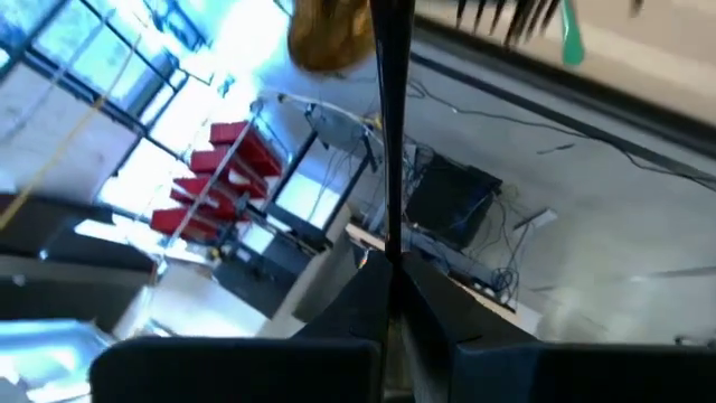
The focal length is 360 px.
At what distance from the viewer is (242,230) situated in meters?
2.734

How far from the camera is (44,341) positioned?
2.894 m

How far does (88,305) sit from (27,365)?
0.816 m

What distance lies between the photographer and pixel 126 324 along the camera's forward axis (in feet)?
12.343

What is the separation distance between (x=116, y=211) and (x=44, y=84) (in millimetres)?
1213

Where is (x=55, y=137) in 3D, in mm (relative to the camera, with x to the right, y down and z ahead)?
(-2181, -486, 2554)

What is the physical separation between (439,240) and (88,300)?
329.4 centimetres

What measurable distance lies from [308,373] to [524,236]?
120.88 inches

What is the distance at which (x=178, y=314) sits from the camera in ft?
12.112

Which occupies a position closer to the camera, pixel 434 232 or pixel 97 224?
pixel 434 232

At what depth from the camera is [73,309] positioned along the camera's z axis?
3260 mm

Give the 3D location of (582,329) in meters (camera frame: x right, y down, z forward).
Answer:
(2.309, 1.297, 3.746)

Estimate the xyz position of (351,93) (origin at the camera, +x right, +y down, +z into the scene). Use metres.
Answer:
(-0.059, -0.712, 2.306)

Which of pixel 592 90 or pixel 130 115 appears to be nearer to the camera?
pixel 592 90

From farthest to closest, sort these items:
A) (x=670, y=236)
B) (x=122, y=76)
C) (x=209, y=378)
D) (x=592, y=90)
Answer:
(x=122, y=76) → (x=670, y=236) → (x=592, y=90) → (x=209, y=378)

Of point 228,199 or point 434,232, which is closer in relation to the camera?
point 434,232

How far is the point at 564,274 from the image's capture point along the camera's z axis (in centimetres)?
316.9

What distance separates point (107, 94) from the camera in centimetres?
283.4

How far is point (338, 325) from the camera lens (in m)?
0.061

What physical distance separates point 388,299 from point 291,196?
2.971 metres

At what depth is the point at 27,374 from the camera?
8.341ft

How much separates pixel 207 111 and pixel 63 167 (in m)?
1.244

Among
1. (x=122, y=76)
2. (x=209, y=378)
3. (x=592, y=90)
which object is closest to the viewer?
(x=209, y=378)
